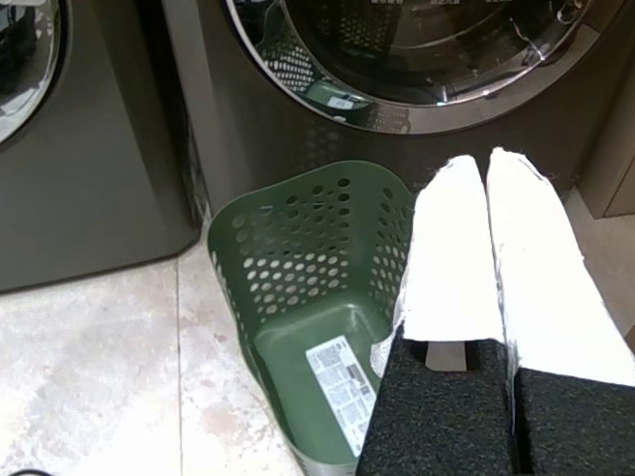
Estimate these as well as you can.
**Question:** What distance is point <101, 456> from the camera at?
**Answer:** 96.4 cm

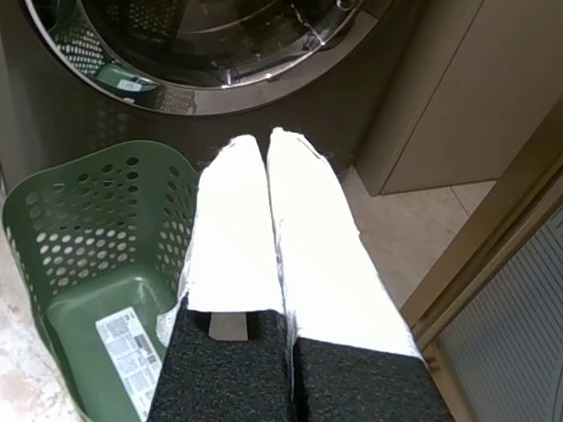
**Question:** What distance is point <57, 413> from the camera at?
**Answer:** 89.9 cm

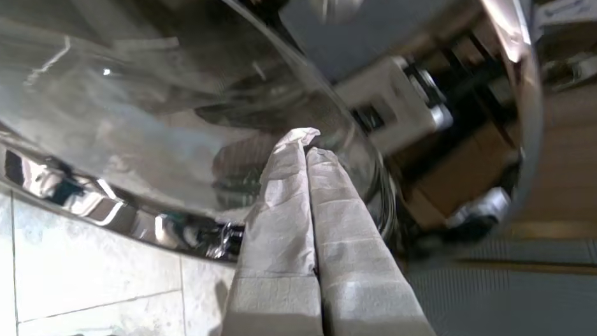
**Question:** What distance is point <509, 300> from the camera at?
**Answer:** 110.8 cm

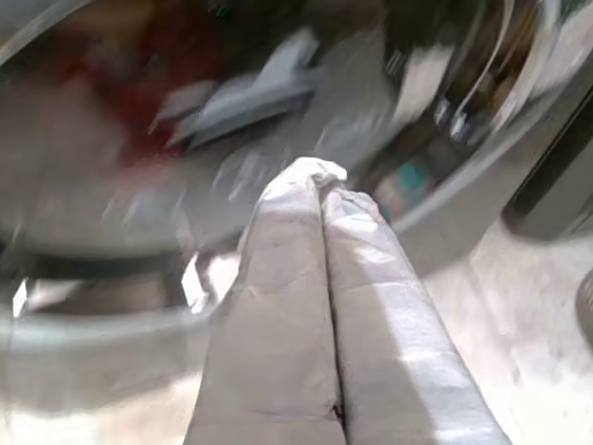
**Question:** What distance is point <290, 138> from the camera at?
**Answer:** 45.8 cm

